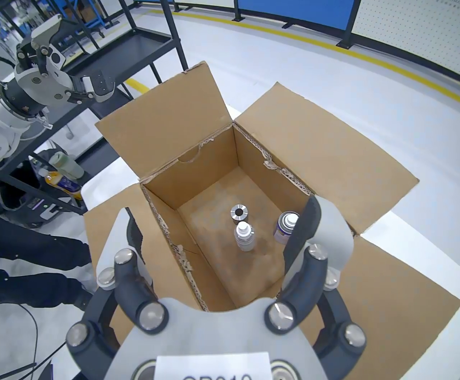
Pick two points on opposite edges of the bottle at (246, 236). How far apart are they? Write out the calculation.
Actual size ≈ 3.6 cm
Edge pixels: (234, 236), (254, 236)
Size in the image = 254 − 234 = 20 px
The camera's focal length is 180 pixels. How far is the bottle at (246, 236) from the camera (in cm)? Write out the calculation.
Depth = focal length × actual size / size in the image = 180 × 3.6 / 20 = 32.4 cm
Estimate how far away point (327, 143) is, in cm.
28.9
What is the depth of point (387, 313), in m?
0.168
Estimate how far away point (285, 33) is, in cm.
196.6
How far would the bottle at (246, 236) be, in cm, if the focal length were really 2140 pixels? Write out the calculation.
Depth = focal length × actual size / size in the image = 2140 × 3.6 / 20 = 385.2 cm
